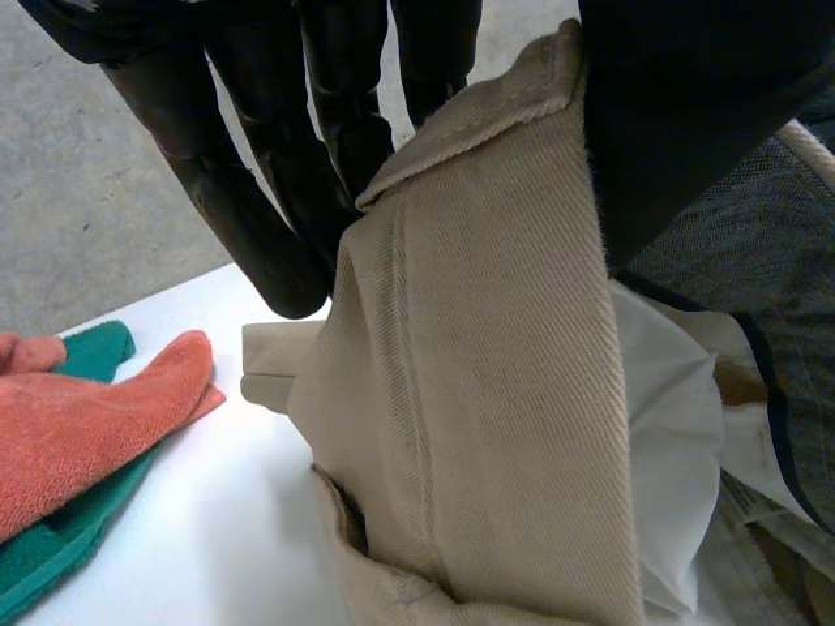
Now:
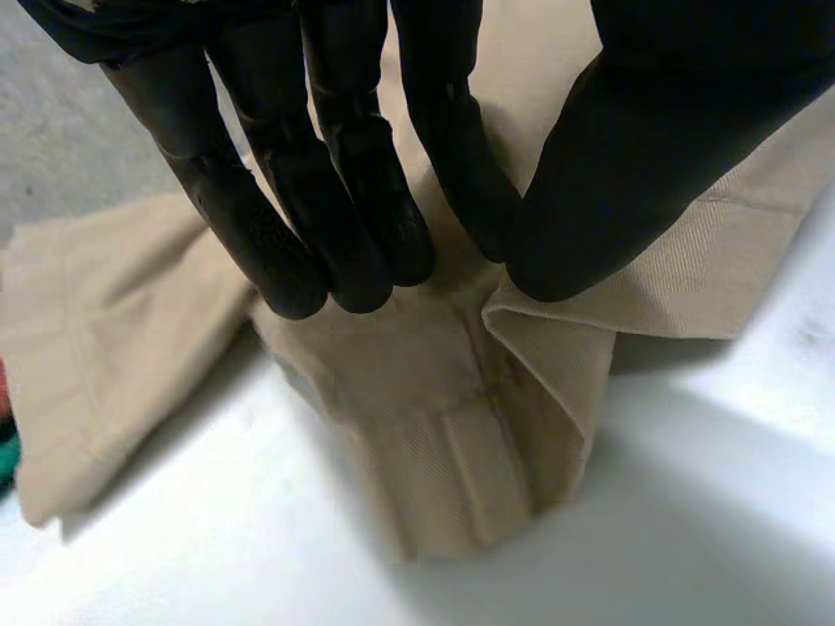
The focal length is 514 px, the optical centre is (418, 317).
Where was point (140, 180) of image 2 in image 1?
[191, 239]
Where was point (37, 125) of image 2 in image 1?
[116, 171]
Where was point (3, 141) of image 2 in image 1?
[80, 178]
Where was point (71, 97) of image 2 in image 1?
[156, 153]
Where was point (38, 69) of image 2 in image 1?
[136, 124]
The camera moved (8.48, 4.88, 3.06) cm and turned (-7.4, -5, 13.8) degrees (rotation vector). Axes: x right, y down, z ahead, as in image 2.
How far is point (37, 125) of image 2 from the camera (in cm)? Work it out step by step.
Same point in image 1: (116, 171)
Lens distortion: small
Without the rotation = (116, 171) rotated by (7.4, 5, -13.8) degrees = (131, 178)
Disparity in x = 131 - 37 = 94 px
Pixels from centre = 131 - 418 = -287 px
Depth = (focal length * move right - pixels from centre * move ahead) / disparity = (514 * 8.48 - (-287) * 3.06) / 94 = (4358.72 - (-878.22)) / 94 = 5236.94 / 94 = 55.7 cm
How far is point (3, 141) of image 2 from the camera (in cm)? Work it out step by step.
Same point in image 1: (80, 178)
Lens distortion: small
Without the rotation = (80, 178) rotated by (7.4, 5, -13.8) degrees = (101, 194)
Disparity in x = 101 - 3 = 98 px
Pixels from centre = 101 - 418 = -317 px
Depth = (focal length * move right - pixels from centre * move ahead) / disparity = (514 * 8.48 - (-317) * 3.06) / 98 = (4358.72 - (-970.02)) / 98 = 5328.74 / 98 = 54.4 cm
